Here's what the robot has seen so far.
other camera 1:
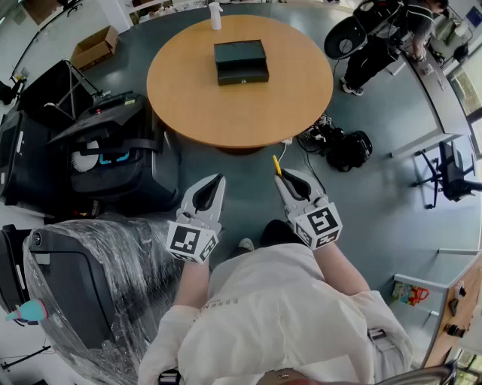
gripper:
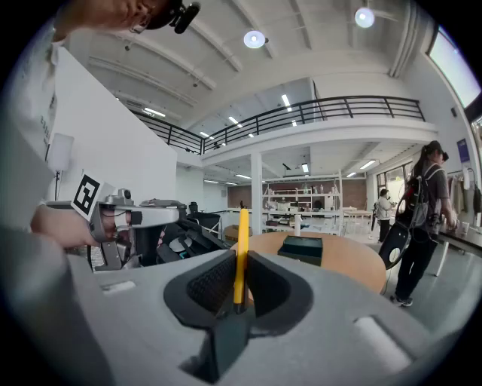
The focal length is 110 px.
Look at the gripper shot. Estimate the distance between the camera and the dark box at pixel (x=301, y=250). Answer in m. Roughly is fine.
around 0.6 m
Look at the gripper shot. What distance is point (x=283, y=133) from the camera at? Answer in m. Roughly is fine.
around 2.5 m
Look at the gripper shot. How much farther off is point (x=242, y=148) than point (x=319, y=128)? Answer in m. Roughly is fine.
around 1.1 m
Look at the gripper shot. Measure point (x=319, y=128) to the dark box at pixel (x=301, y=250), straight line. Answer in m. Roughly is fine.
around 2.7 m
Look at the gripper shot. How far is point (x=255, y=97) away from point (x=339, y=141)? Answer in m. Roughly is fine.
around 4.4 m
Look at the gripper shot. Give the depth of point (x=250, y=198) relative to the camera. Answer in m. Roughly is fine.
around 6.5 m
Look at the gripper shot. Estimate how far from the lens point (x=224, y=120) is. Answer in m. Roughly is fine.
around 6.0 m
